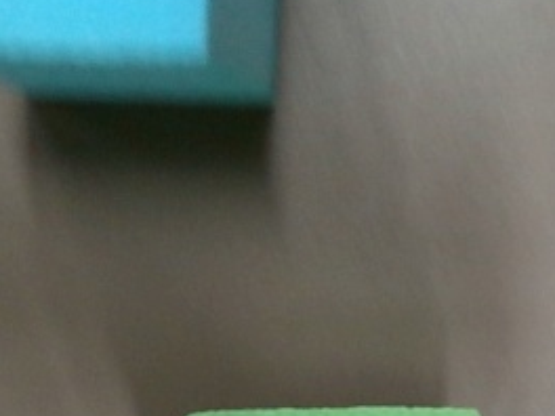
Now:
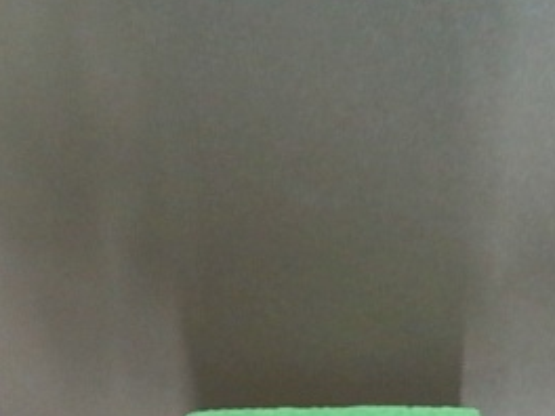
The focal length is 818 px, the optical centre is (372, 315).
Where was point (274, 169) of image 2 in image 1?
out of view
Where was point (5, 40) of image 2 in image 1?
out of view
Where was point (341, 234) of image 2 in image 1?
out of view
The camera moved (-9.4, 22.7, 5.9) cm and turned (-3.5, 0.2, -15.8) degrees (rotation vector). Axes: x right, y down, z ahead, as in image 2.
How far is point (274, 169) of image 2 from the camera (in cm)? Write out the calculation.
Same point in image 1: out of view, so can't triangulate
Depth ≈ 18.4 cm
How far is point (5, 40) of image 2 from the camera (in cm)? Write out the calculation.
Same point in image 1: out of view, so can't triangulate
Depth ≈ 18.6 cm
